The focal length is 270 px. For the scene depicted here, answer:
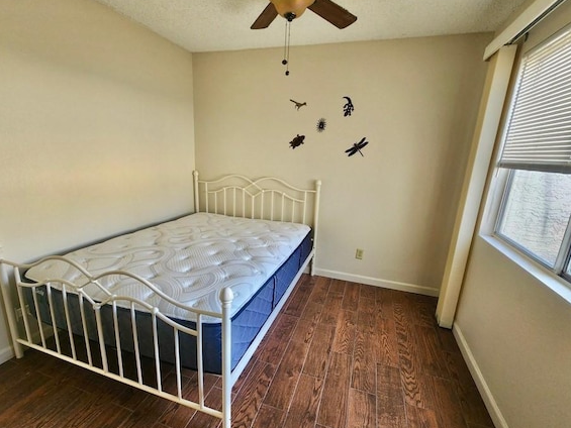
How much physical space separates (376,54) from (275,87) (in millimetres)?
1014

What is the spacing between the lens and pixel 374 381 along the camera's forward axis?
5.67 feet

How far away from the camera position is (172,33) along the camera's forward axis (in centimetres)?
260

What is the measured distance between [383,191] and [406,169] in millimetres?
293

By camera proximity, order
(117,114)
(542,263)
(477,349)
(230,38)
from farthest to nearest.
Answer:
(230,38), (117,114), (477,349), (542,263)

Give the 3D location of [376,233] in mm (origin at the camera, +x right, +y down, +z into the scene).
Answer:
(947, 213, 2928)

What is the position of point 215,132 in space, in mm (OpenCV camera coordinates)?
(-832, -956, 3249)

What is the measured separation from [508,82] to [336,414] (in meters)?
2.37

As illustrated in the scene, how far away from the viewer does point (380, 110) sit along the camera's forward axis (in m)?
2.72

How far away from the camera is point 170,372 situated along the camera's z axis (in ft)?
5.52

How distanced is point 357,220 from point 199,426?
7.38 feet

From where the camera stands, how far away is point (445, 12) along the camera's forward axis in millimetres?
2101

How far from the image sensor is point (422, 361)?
1.93 meters

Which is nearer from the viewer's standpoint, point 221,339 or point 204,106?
point 221,339

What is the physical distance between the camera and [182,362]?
1278mm

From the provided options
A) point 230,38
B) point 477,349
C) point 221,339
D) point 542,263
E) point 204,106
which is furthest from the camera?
point 204,106

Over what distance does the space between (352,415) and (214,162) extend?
281cm

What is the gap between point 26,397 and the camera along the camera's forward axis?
1.42 meters

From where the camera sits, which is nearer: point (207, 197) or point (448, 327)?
point (448, 327)

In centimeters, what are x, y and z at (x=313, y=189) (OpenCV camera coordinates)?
(30, -27, 305)

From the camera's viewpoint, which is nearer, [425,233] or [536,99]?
[536,99]

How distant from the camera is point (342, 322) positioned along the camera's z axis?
232 cm

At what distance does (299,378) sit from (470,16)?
9.28ft
